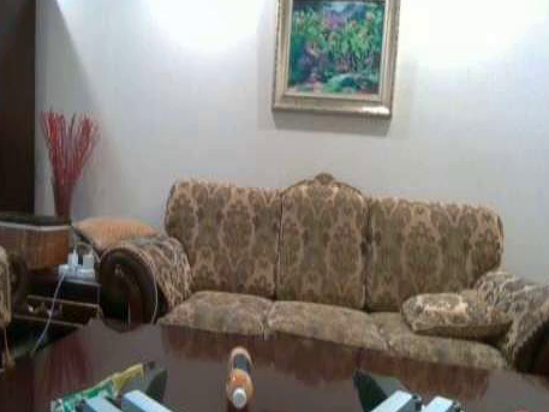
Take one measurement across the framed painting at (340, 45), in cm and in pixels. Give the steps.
Real span ~ 76.8 cm
Opposite edges: (276, 41), (395, 49)
Span in pixels = sqrt((395 - 276)**2 + (49 - 41)**2) = 119 px
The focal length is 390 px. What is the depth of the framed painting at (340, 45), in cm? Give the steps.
Distance from the camera = focal length * real span / span in pixels = 390 * 76.8 / 119 = 251.7 cm
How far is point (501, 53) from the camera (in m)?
2.42
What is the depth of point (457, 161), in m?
2.51
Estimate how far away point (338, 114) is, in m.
2.61
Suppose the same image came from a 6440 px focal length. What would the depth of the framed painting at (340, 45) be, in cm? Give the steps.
Distance from the camera = focal length * real span / span in pixels = 6440 * 76.8 / 119 = 4156.2 cm
